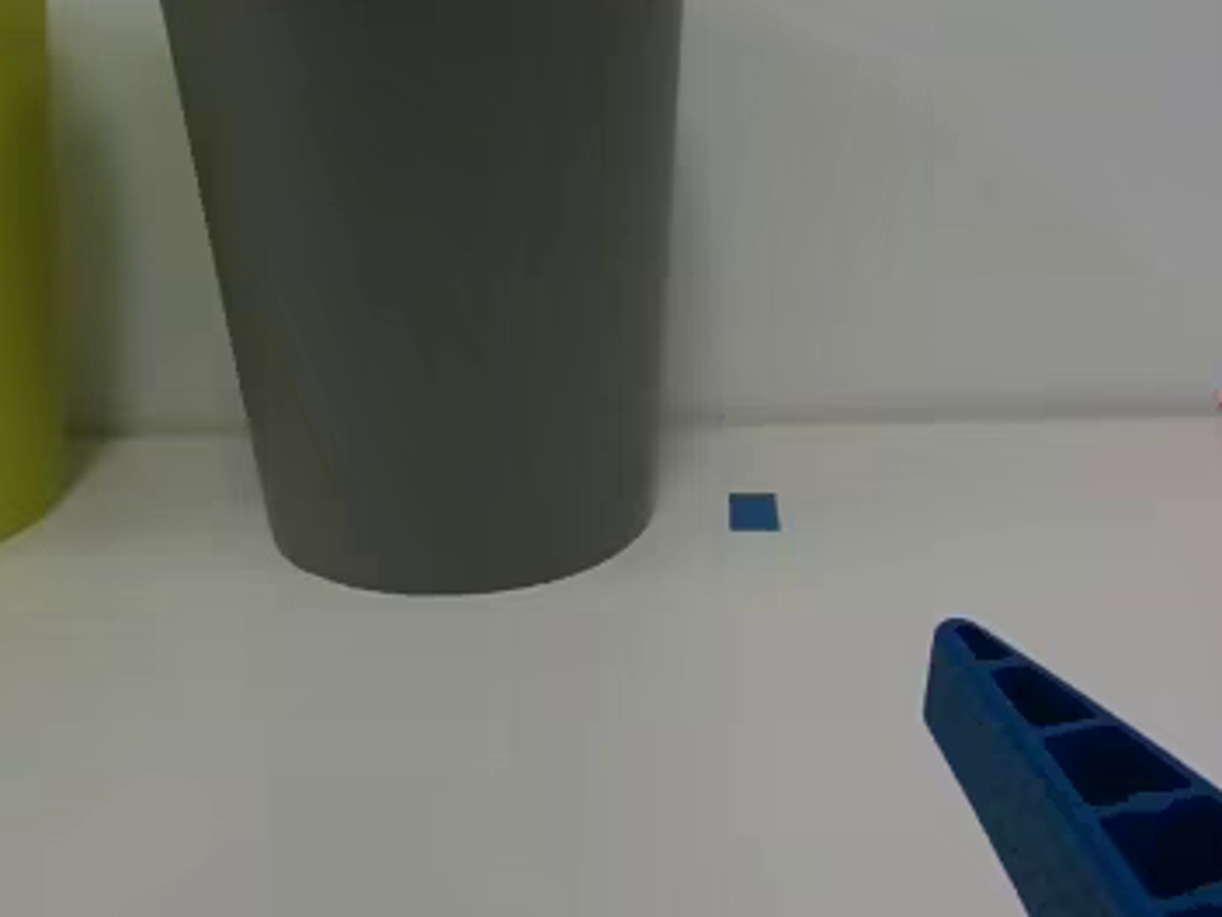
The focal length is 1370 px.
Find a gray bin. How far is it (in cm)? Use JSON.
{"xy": [442, 251], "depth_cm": 45.2}
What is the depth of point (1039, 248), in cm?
61.9
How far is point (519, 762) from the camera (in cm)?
38.6
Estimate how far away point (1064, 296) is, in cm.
62.4
